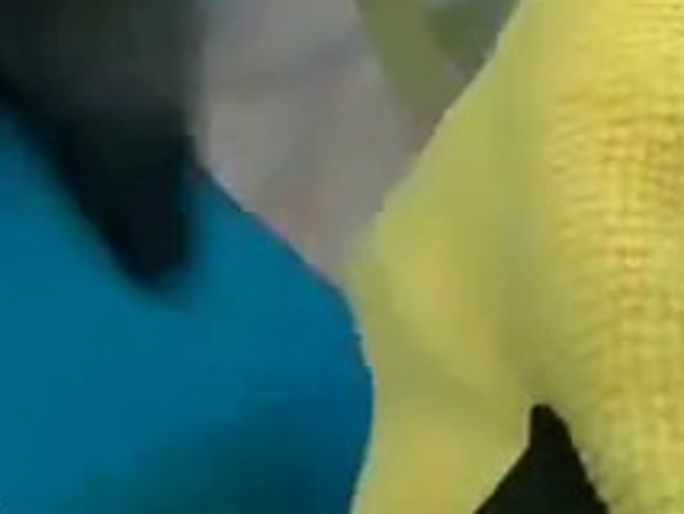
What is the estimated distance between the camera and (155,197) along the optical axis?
0.220 metres

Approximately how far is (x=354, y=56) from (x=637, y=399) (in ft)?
1.525

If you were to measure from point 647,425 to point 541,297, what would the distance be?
18mm

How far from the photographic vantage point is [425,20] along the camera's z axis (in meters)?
0.394

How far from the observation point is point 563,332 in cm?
8.9

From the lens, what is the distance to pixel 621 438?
0.080 metres

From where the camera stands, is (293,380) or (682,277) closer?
(682,277)

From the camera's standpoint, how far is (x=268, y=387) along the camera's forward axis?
0.720 feet

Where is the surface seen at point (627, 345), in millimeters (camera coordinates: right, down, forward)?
(24, 7, 84)

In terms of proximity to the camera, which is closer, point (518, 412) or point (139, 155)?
point (518, 412)

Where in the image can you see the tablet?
[33, 438]

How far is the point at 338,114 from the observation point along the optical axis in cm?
49.7

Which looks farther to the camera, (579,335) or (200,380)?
(200,380)

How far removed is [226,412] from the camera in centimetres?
21.3

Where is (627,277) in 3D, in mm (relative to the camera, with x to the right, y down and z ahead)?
(25, 2, 87)

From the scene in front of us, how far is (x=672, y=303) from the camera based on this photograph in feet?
0.280

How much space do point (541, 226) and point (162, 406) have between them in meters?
0.128

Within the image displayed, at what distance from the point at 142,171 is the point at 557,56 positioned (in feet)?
0.427
